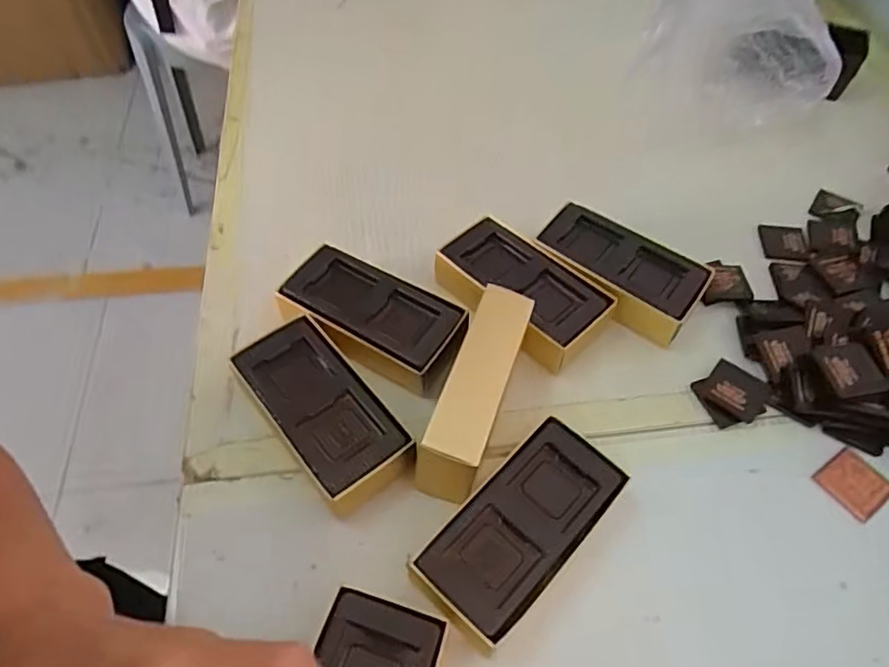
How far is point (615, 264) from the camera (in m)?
0.404
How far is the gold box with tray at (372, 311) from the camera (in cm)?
39.4
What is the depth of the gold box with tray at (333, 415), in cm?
35.5
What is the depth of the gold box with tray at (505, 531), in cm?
31.7
